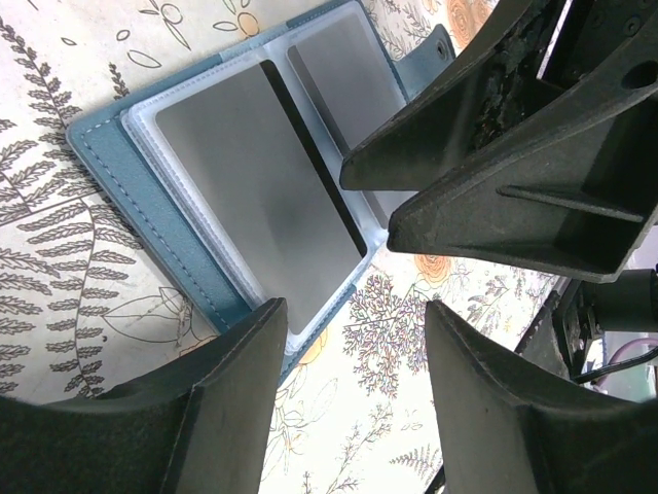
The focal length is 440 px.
Question: Does the dark grey card located at (255, 197) fall at a range of less than 10 centimetres from the camera?
Answer: No

Question: Could you estimate how much farther the surface at (283, 452) is from the camera than the holder located at (131, 197)? Round it. Say it as you would aloud.
Answer: Four centimetres

Question: Camera distance of the surface at (232, 209)? Round it. Say it as you would aloud.
Answer: Fifteen centimetres

Question: Please tell me the depth of the surface at (423, 32) as seen from the camera. Round it. Say it as you would aloud.
Answer: Twenty-seven centimetres

Question: What's the spatial distance between the dark grey card located at (255, 197) and the holder located at (131, 197)? Round it. Say it as you would aloud.
Answer: Four centimetres

Question: What's the distance to the surface at (521, 462) from the camera position? Round it. Say it as you would aloud.
Answer: Six centimetres

Question: Find which of the surface at (182, 227) and the surface at (508, 338) lies farther from the camera.
Answer: The surface at (508, 338)

Question: What's the camera's distance to the surface at (424, 167)? Round it. Say it as you would aloud.
Answer: Seventeen centimetres

